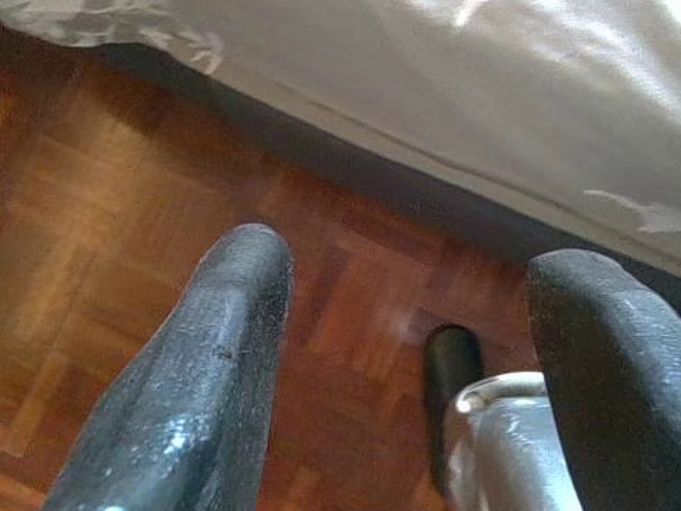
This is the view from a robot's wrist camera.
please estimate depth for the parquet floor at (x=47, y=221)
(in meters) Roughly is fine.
0.71 m

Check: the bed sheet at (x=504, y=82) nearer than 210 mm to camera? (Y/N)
N

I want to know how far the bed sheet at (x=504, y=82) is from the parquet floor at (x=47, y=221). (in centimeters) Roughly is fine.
63 cm

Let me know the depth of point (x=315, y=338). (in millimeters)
681 mm

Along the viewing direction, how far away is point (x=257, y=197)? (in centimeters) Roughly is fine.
69 cm

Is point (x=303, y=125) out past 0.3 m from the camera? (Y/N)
Y

